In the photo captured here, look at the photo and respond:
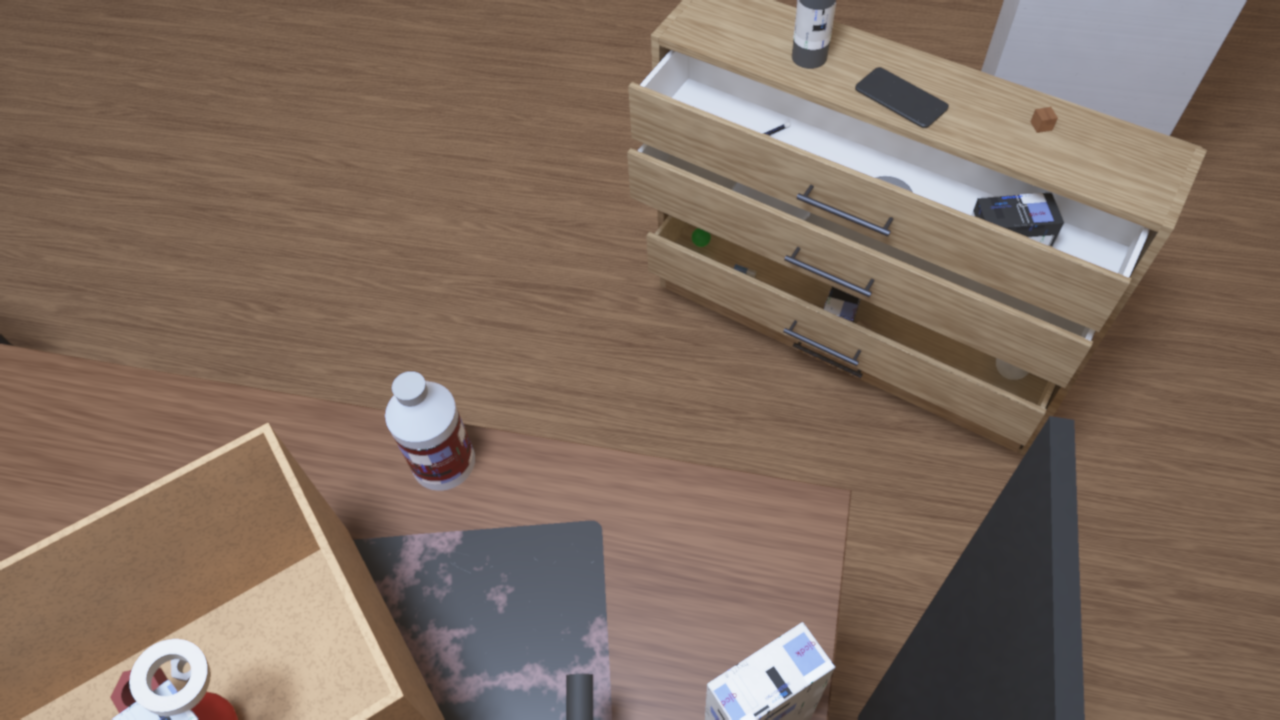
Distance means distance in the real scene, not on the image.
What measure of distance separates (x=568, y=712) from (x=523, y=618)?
0.173 meters

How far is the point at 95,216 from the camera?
8.013 feet

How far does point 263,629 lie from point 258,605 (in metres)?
0.026

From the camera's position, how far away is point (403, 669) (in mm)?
758

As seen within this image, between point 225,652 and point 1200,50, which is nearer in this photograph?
point 225,652

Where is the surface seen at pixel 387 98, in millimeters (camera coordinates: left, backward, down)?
(694, -2640, -719)

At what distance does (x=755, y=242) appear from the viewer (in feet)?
5.637

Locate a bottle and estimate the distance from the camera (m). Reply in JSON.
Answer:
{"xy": [429, 432], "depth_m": 0.900}

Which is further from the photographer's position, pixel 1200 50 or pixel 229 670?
pixel 1200 50

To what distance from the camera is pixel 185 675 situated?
2.885 feet

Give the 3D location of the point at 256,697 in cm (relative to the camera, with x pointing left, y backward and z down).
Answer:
(35.1, -87.9, 30.9)

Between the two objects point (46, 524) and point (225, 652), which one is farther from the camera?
point (46, 524)

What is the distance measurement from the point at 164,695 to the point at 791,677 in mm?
480

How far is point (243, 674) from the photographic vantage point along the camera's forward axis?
891mm

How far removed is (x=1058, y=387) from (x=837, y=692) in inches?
27.70

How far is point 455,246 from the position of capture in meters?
2.341

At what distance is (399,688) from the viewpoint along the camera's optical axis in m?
0.665

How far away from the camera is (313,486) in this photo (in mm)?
868
